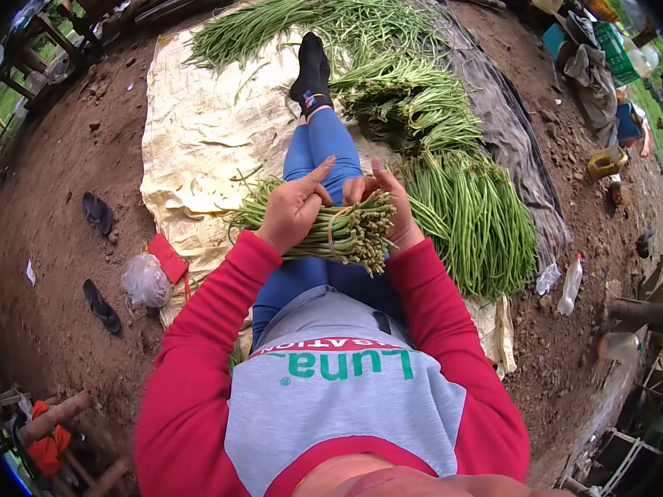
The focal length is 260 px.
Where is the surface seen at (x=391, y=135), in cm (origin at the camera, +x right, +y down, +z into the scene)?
(20.2, -37.9, 77.8)

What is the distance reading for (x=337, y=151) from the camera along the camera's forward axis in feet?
1.93

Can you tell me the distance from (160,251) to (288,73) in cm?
76.9

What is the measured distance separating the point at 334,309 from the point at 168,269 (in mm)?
609

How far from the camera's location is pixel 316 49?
59.8cm

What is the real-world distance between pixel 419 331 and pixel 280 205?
0.30m

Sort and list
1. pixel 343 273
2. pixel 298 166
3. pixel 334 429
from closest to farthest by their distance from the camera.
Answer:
1. pixel 334 429
2. pixel 343 273
3. pixel 298 166

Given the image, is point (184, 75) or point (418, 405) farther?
point (184, 75)

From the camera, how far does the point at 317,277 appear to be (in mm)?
526

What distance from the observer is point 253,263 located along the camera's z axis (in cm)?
33.9

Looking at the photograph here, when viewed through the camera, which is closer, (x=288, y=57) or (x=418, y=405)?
(x=418, y=405)

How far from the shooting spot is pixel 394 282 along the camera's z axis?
424 millimetres

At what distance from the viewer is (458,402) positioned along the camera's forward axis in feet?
0.64

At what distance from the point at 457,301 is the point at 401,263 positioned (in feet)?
0.37

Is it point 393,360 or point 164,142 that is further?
point 164,142

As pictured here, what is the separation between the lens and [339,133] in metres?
0.60

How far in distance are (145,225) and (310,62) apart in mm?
780

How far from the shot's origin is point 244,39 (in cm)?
70.2

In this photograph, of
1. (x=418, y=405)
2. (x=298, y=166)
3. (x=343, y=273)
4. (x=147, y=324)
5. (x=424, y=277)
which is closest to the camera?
(x=418, y=405)

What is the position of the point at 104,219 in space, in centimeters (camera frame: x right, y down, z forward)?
(-90.1, -11.2, 70.2)

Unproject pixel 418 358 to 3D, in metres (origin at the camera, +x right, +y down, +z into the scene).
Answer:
(0.104, 0.132, 0.272)

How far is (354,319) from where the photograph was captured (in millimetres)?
410

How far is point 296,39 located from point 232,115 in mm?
416
